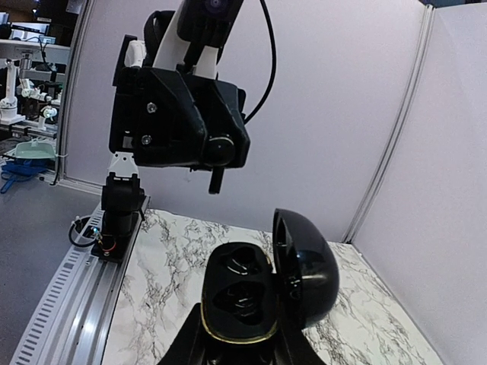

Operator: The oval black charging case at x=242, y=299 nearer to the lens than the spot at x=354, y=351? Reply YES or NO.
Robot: YES
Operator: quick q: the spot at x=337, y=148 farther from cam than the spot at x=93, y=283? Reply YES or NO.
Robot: YES
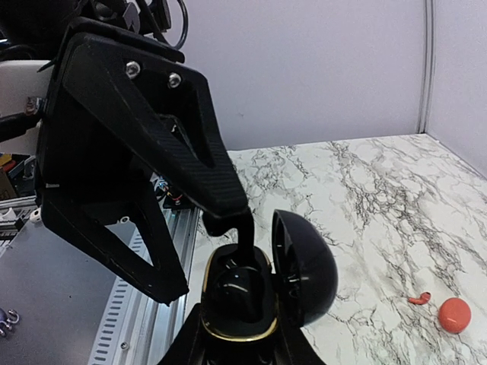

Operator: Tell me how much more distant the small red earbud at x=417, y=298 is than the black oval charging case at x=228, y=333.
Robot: roughly 8.1 inches
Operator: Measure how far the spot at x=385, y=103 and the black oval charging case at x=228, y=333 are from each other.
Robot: roughly 33.7 inches
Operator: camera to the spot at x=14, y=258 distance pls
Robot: roughly 16.8 inches
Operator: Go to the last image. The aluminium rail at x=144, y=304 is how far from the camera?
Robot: roughly 13.2 inches
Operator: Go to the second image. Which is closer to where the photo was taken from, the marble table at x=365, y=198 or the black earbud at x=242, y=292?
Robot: the black earbud
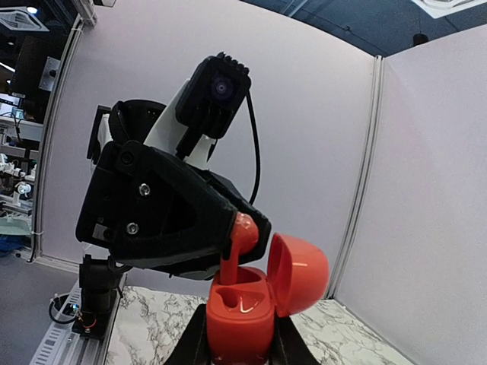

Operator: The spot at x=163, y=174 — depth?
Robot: roughly 4.9 inches
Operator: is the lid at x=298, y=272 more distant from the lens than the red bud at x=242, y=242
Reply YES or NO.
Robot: NO
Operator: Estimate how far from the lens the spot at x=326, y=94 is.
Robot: roughly 32.5 inches
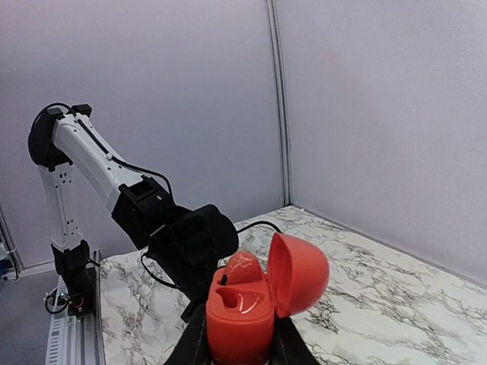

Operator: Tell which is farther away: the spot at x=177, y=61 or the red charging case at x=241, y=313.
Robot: the spot at x=177, y=61
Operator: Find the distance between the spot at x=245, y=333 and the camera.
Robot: roughly 2.4 inches
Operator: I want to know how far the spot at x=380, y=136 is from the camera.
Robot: roughly 24.3 inches
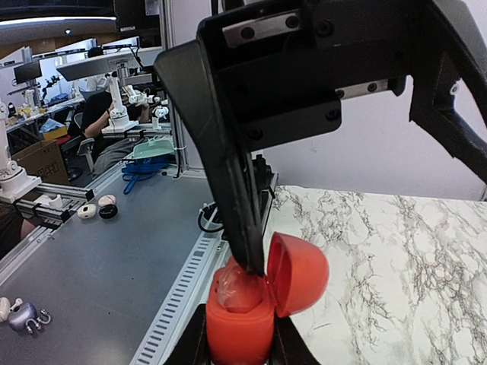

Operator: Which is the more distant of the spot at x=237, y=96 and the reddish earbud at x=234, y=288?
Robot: the spot at x=237, y=96
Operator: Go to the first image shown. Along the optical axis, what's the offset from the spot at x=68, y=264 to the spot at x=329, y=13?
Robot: roughly 8.8 inches
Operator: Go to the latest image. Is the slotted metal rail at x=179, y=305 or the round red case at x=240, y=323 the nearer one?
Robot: the round red case
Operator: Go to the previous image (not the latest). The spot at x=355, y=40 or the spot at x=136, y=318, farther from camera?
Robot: the spot at x=355, y=40
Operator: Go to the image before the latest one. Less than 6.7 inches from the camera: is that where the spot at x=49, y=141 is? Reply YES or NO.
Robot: NO
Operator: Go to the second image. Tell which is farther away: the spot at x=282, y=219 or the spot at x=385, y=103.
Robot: the spot at x=385, y=103
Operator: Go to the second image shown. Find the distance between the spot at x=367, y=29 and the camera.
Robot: roughly 23.8 inches
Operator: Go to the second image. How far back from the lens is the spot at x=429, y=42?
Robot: roughly 23.5 inches
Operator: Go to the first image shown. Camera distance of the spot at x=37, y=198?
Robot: roughly 21.6 inches
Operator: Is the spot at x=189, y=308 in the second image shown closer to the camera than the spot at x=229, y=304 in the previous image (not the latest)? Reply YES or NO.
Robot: NO
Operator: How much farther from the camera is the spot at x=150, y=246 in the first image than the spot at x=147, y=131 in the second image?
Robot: 19.1 inches
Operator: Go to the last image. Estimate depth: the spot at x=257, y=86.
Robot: roughly 4.6 inches
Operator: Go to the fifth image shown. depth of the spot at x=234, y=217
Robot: roughly 2.6 inches
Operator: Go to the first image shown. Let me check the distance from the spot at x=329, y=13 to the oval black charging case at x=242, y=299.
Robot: roughly 32.3 inches
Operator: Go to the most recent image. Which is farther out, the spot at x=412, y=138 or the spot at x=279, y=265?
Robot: the spot at x=412, y=138
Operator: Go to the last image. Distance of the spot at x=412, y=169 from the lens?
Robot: roughly 25.3 inches
